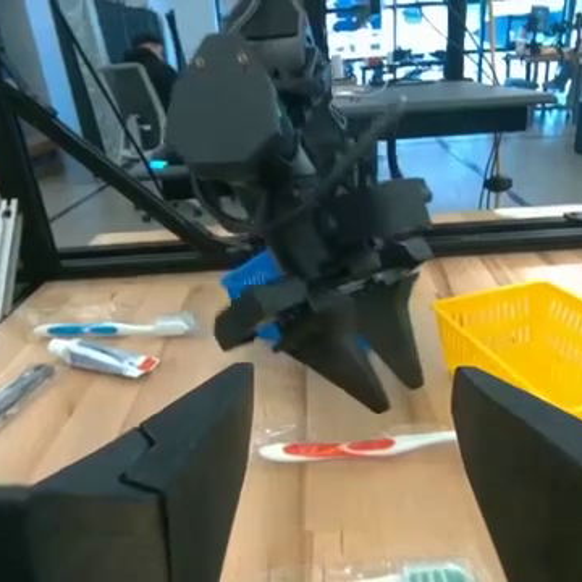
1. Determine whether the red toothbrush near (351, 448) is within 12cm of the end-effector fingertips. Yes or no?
No.
